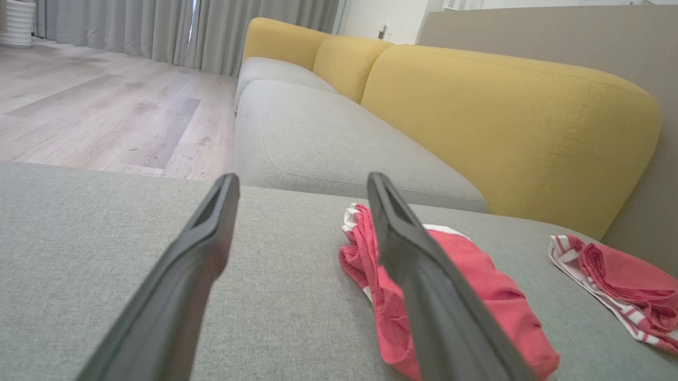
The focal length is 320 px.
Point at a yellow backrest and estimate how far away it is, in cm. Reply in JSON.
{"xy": [542, 127], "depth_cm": 71.0}
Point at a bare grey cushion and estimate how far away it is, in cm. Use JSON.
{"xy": [314, 140], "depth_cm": 75.1}
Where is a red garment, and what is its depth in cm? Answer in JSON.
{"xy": [499, 292], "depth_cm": 25.5}
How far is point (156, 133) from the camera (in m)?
1.528
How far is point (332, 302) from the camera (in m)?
0.260
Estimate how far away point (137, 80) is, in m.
2.422
